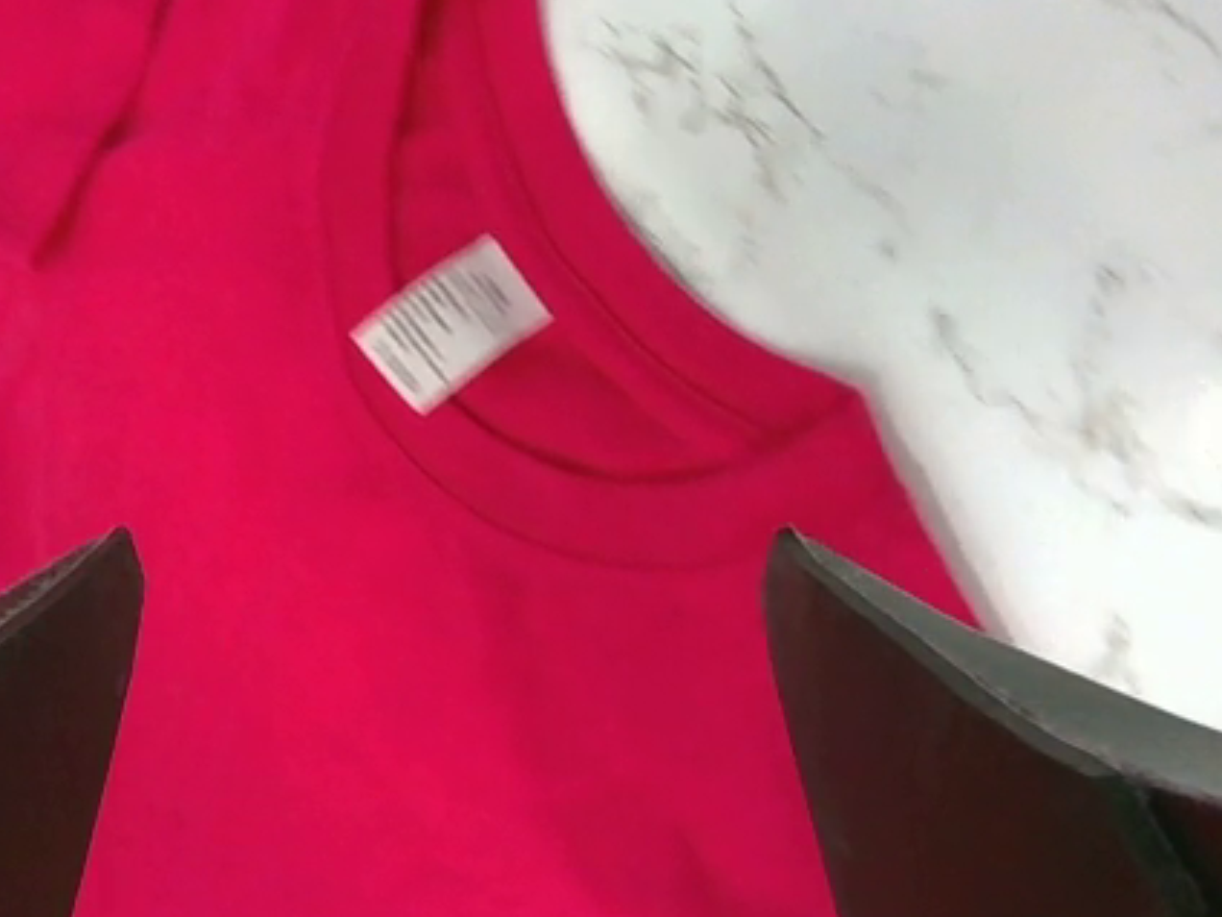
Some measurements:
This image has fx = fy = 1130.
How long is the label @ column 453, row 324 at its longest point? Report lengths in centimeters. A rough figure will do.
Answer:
4 cm.
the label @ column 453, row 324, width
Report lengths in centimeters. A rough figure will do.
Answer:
3 cm.
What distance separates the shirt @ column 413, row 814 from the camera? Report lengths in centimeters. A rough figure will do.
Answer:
30 cm.
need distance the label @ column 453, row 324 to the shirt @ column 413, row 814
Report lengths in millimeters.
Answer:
131 mm.
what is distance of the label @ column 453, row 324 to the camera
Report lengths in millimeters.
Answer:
283 mm.
